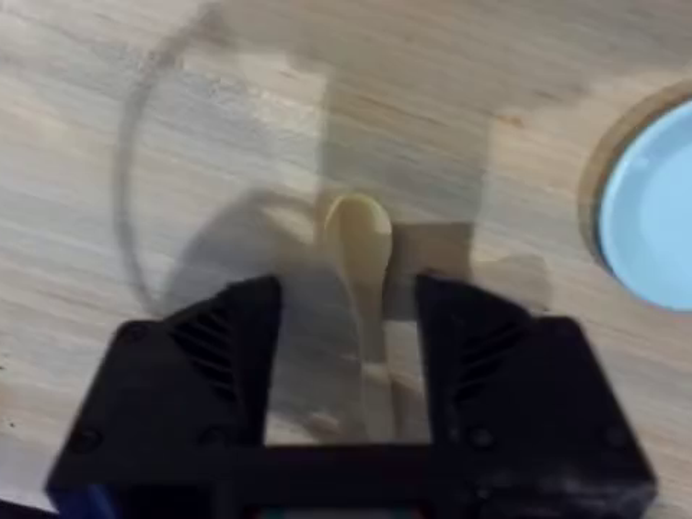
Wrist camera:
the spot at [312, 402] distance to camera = 23.0 centimeters
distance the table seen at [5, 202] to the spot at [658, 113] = 23.8 centimeters
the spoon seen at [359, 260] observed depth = 19.9 centimeters
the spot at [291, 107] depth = 18.2 centimeters
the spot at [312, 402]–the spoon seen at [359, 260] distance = 7.2 centimeters
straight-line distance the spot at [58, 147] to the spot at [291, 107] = 8.6 centimeters
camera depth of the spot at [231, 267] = 20.6 centimeters
